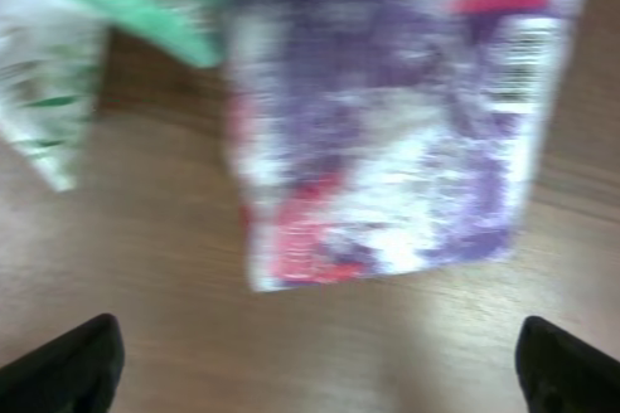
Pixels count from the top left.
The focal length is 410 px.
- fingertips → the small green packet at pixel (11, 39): 6.6 inches
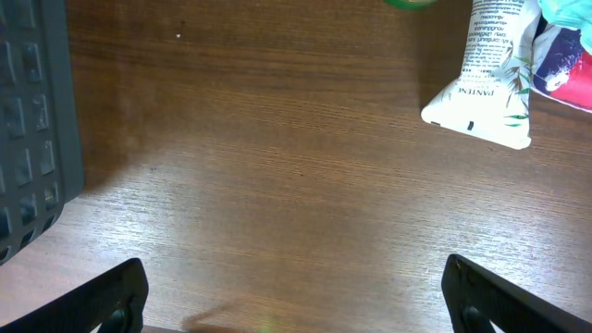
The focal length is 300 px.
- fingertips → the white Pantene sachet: 7.2 inches
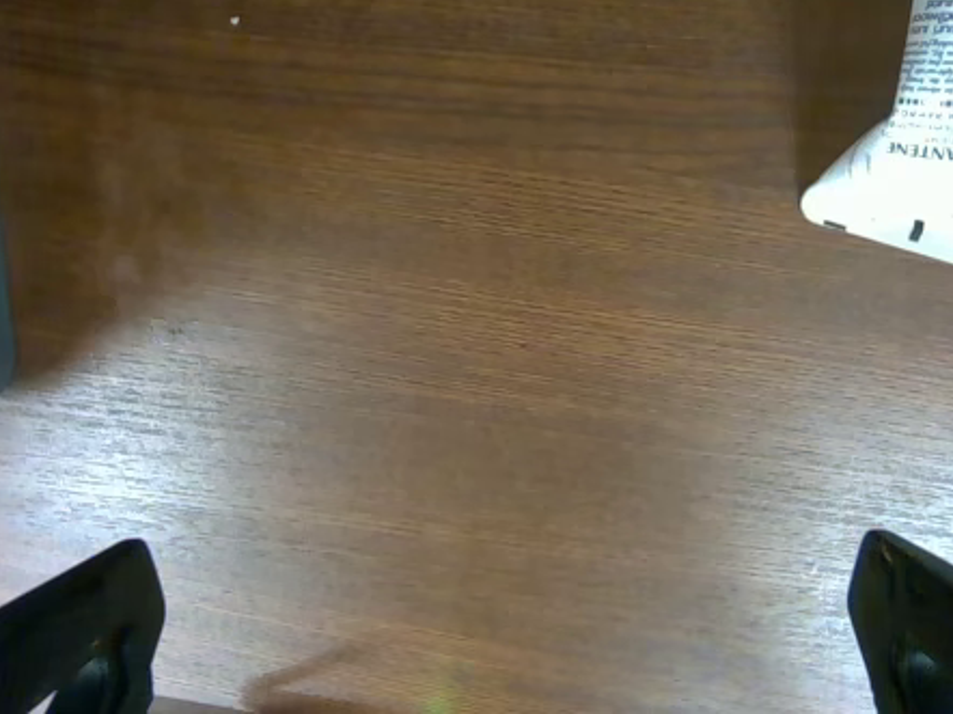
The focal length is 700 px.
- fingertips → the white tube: 7.2 inches
